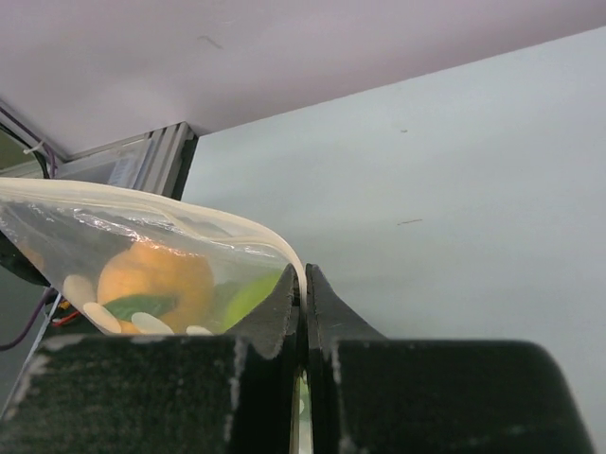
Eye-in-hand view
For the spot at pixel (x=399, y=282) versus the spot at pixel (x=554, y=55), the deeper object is the spot at pixel (x=554, y=55).
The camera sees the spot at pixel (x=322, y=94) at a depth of 59.9 centimeters.
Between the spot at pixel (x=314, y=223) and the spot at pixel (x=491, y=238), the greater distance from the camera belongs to the spot at pixel (x=314, y=223).
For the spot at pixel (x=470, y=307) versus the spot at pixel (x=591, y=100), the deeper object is the spot at pixel (x=591, y=100).
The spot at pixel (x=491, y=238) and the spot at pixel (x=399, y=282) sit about 9.7 centimeters from each other.
